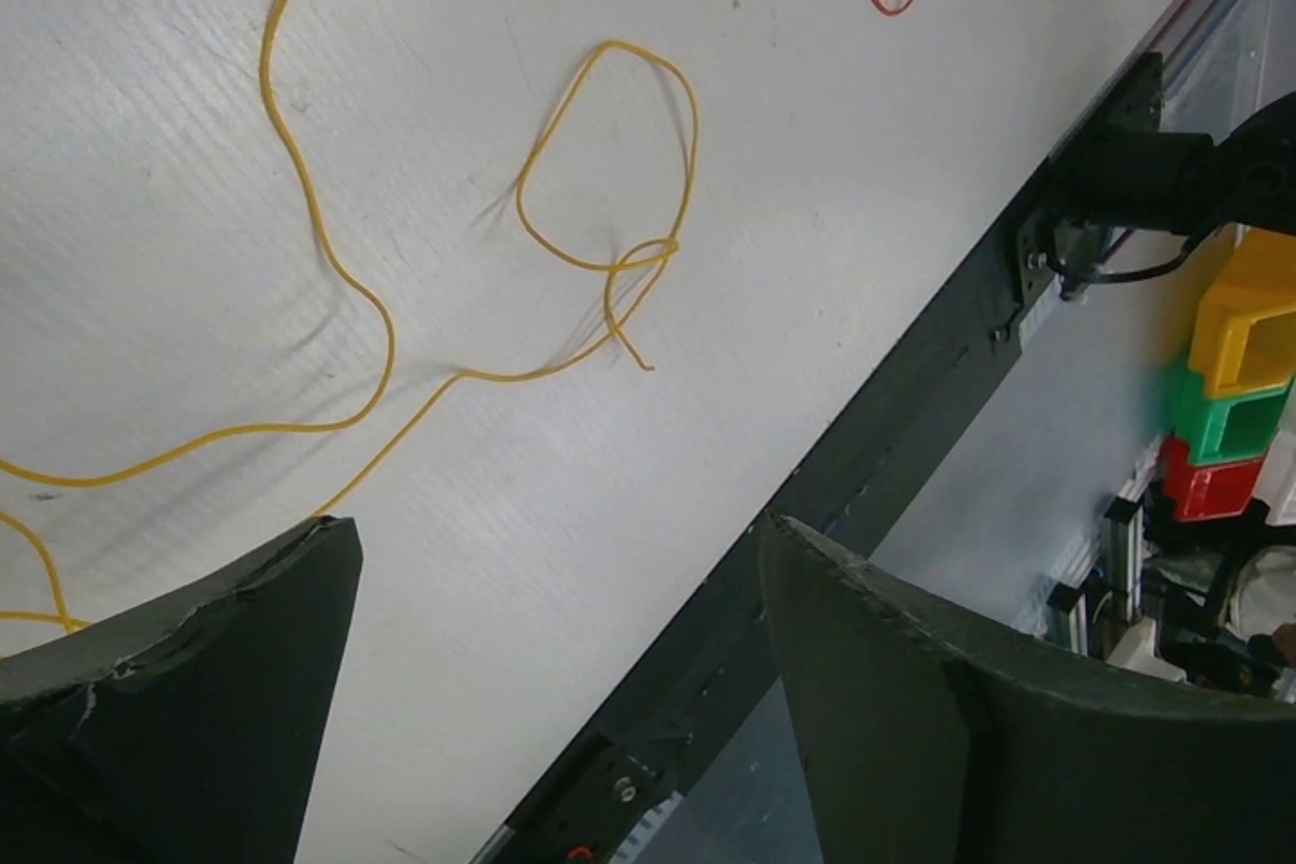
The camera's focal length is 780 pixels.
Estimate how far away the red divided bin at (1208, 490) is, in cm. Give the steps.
Real span ≈ 10.7 cm
Edges: (1166, 476), (1251, 496)
Span in the image = √((1251 − 1166)² + (496 − 476)²) = 87 px
Depth = focal length × real span / span in the image = 780 × 10.7 / 87 = 95.9 cm
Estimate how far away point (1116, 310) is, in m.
0.677
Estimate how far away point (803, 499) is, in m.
0.463
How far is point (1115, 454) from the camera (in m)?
0.810
